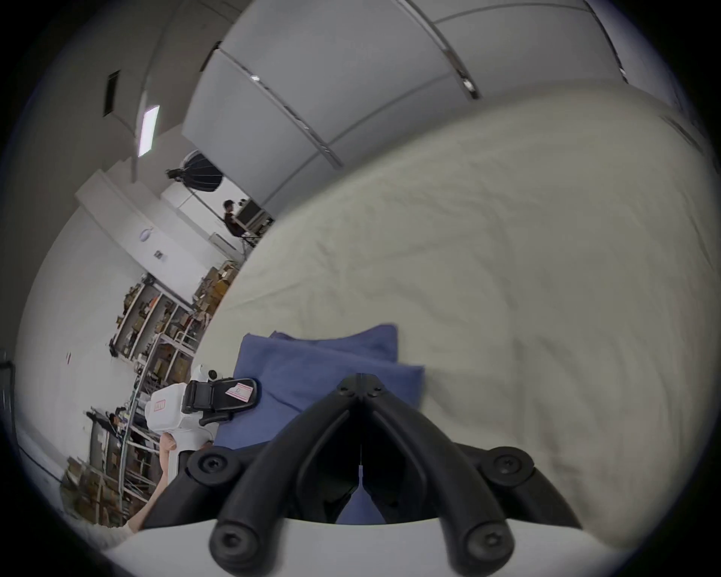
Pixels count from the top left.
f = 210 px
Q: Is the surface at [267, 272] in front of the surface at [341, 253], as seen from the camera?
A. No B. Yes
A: A
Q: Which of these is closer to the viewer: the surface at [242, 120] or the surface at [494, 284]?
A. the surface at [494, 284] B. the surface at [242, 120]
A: A
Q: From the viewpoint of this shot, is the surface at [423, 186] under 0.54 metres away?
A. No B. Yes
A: B
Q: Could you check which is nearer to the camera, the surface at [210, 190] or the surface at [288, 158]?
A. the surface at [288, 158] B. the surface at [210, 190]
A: A
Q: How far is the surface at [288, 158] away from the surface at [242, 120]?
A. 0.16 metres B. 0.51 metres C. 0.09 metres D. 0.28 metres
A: B
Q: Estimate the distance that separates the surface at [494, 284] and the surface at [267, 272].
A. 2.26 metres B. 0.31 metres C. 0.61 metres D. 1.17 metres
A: C
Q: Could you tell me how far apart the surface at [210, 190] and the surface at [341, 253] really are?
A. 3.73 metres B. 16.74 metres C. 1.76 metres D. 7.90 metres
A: A
